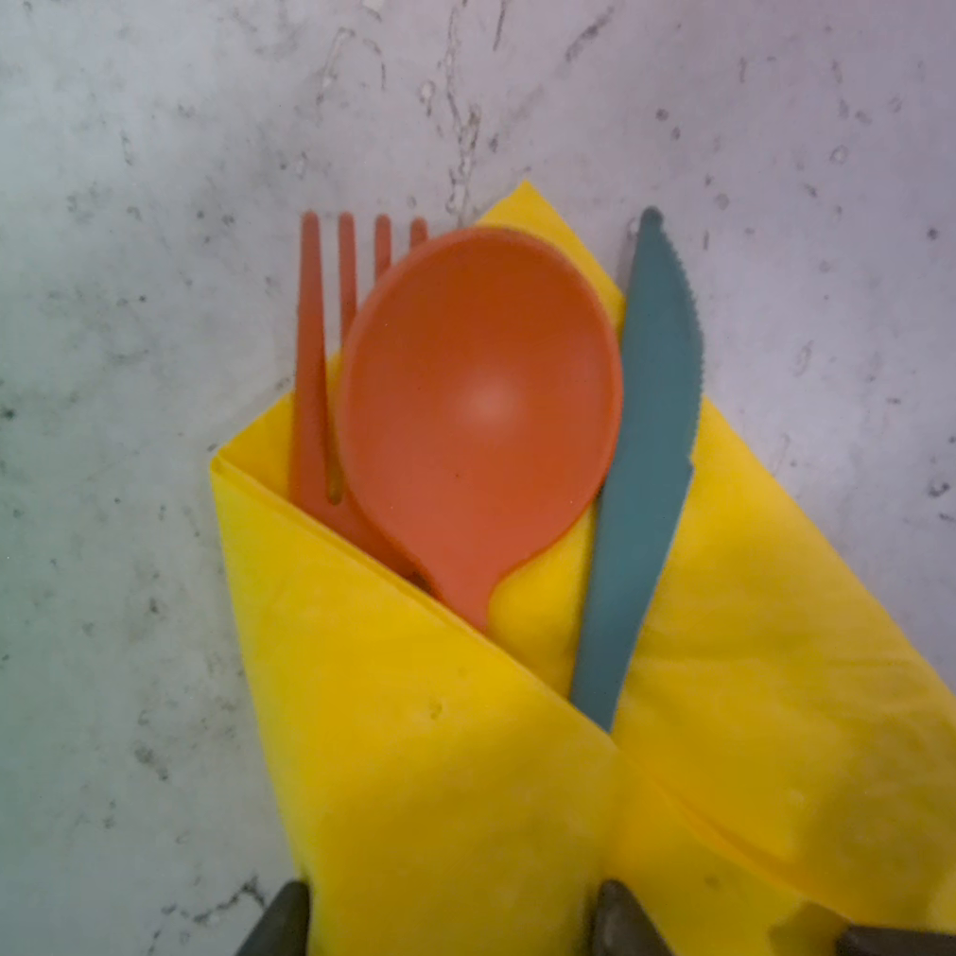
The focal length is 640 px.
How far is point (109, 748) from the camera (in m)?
0.10
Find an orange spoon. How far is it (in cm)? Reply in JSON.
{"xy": [478, 412], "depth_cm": 9.3}
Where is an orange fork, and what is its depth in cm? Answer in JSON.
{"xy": [318, 324], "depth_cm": 10.5}
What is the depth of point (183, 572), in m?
0.10
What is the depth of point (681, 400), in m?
0.10
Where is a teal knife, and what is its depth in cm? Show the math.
Position in the image: (646, 443)
Edges: (612, 730), (676, 255)
Size in pixels = sqrt((676 - 612)^2 + (730 - 255)^2) = 479 px
Real size: about 7.1 cm
Distance = focal length * real size / size in pixels = 640 * 7.1 / 479 = 9.5 cm
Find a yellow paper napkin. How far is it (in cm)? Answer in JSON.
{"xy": [450, 786], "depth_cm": 8.7}
